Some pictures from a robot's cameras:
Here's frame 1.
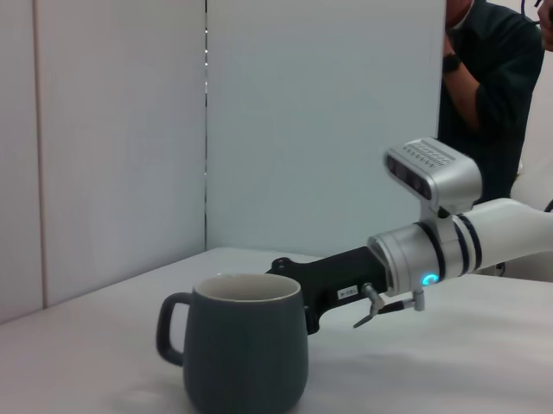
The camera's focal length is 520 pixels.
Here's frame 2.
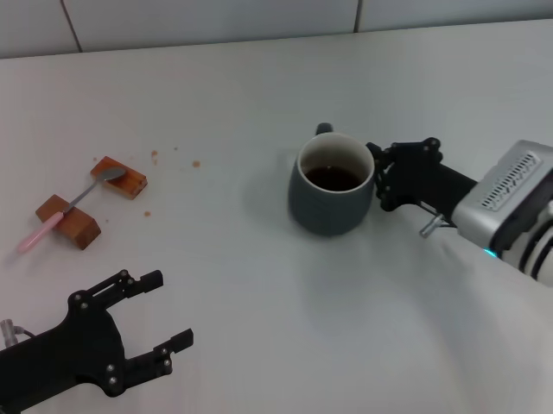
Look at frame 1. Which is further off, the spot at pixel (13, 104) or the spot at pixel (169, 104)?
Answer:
spot at pixel (169, 104)
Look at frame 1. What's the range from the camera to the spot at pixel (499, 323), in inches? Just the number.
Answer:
22.3
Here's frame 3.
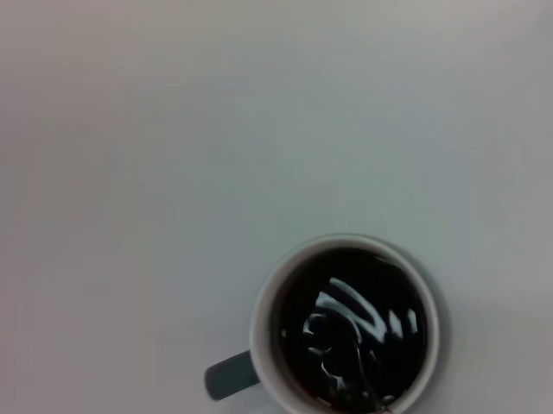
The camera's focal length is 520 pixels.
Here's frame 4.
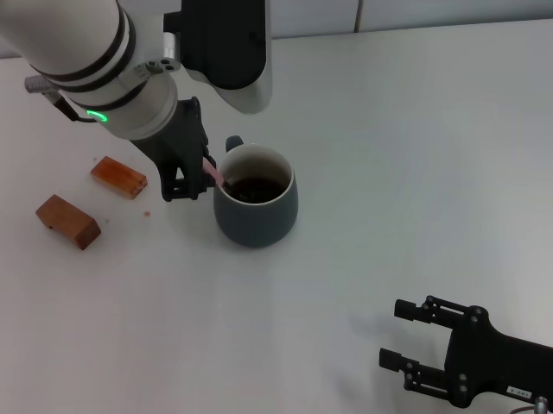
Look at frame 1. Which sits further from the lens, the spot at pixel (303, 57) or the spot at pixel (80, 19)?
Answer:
spot at pixel (303, 57)
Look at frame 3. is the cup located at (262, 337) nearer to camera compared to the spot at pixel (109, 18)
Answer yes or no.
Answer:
yes
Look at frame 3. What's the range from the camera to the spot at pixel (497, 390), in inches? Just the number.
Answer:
10.8
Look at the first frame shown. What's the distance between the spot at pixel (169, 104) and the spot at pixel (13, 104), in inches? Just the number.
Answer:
10.5
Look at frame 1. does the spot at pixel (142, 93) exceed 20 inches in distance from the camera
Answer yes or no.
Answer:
yes
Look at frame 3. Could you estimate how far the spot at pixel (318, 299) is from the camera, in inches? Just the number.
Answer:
9.7
